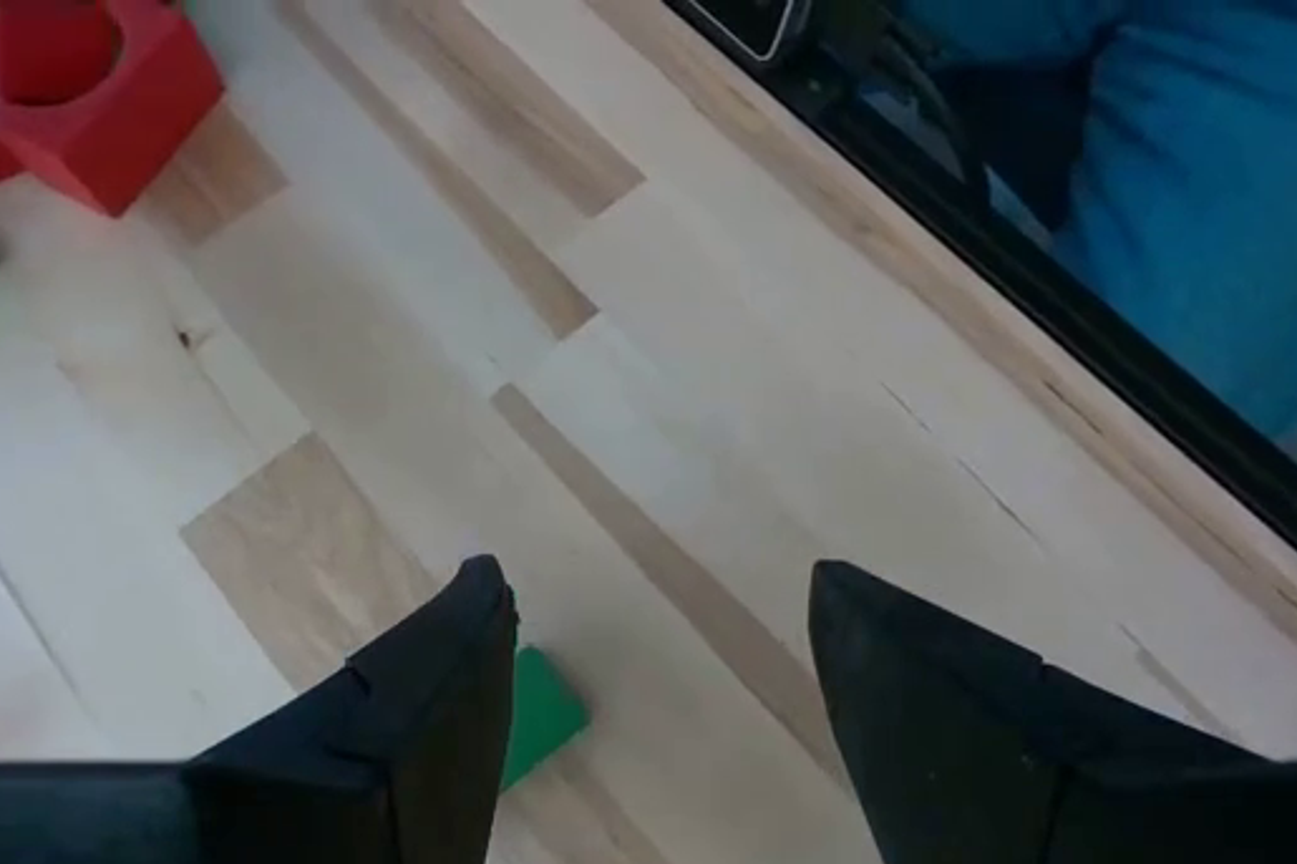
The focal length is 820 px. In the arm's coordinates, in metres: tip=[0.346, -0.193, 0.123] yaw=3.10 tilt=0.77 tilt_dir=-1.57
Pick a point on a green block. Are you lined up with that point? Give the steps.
Green block: at (547, 709)
Where the gripper would land if it went straight down: (645, 709)
Offset right in the picture ≈ -0.024 m
Offset up in the picture ≈ -0.002 m
Picture right, in the arm's axes = (cos(yaw), sin(yaw)) = (cos(3.10), sin(3.10)) = (-0.999, 0.042)
Picture up, in the arm's axes = (-sin(yaw), cos(yaw)) = (-0.042, -0.999)
Move = offset right × picture right + offset up × picture up = -0.024 × (-0.999, 0.042) + (-0.002) × (-0.042, -0.999) = (0.024, 0.001) m
Goal = tip + move = (0.346, -0.193) + (0.024, 0.001) = (0.370, -0.192) m
Distance to move = √(0.024² + 0.001²) = 0.024 m
Lined up (within 0.02 m)? 0.024 ≥ 0.02, so no
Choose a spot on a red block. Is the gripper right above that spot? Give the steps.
Red block: at (94, 142)
Where the gripper would land if it went straight down: (645, 709)
Offset right in the picture ≈ -0.158 m
Offset up in the picture ≈ 0.155 m
Picture right, in the arm's axes = (cos(yaw), sin(yaw)) = (cos(3.10), sin(3.10)) = (-0.999, 0.042)
Picture up, in the arm's axes = (-sin(yaw), cos(yaw)) = (-0.042, -0.999)
Move = offset right × picture right + offset up × picture up = -0.158 × (-0.999, 0.042) + 0.155 × (-0.042, -0.999) = (0.151, -0.161) m
Goal = tip + move = (0.346, -0.193) + (0.151, -0.161) = (0.497, -0.354) m
Distance to move = √(0.151² + (-0.161)²) = 0.221 m
Lined up (within 0.02 m)? 0.221 ≥ 0.02, so no
